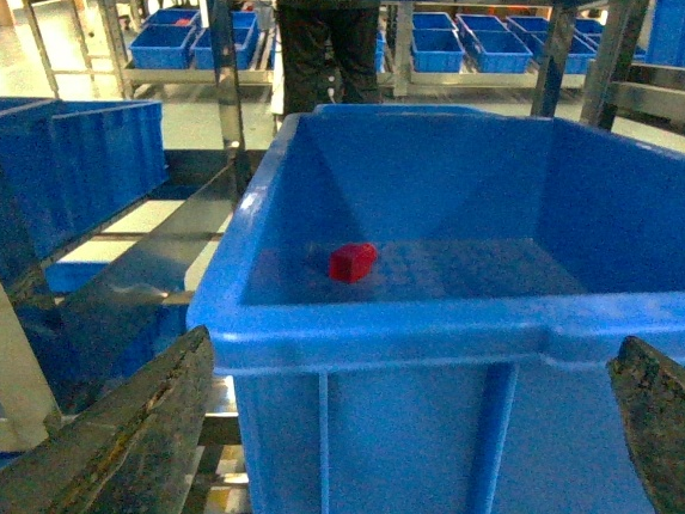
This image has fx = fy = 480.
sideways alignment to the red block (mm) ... 38 to the left
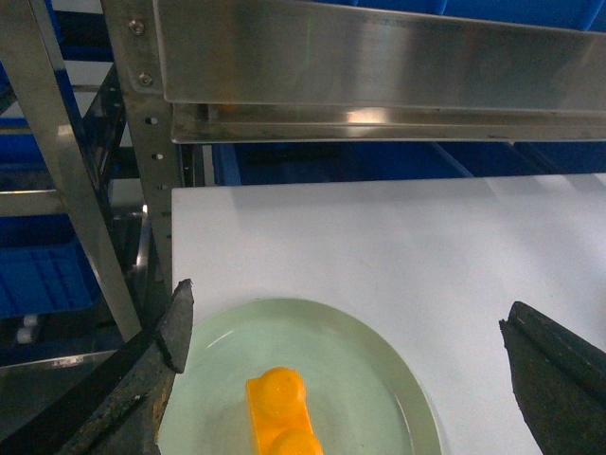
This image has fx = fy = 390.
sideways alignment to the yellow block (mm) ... 25 to the left
